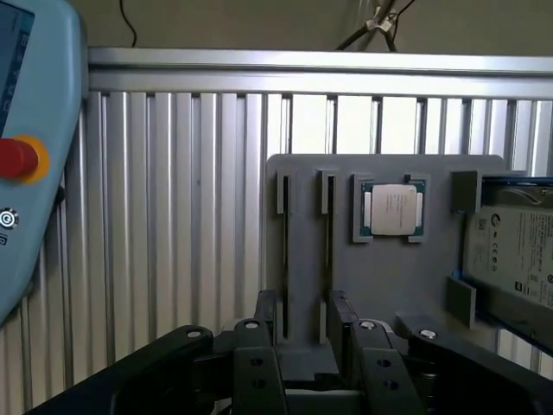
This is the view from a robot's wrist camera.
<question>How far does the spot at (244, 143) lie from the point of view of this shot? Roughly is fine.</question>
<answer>About 0.31 metres.</answer>
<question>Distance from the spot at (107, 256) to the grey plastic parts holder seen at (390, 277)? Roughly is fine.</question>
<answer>Just about 0.26 metres.</answer>
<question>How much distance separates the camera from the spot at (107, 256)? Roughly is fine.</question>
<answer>About 0.31 metres from the camera.</answer>
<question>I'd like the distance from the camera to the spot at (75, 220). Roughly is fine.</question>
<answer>Maybe 0.31 metres.</answer>
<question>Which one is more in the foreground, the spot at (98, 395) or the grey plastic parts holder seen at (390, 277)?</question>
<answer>The closer one is the spot at (98, 395).</answer>
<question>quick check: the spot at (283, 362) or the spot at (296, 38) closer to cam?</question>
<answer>The spot at (283, 362).</answer>
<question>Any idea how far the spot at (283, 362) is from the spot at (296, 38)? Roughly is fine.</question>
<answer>About 1.09 metres, straight-line.</answer>
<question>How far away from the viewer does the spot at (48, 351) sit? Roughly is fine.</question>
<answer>0.32 metres or so.</answer>
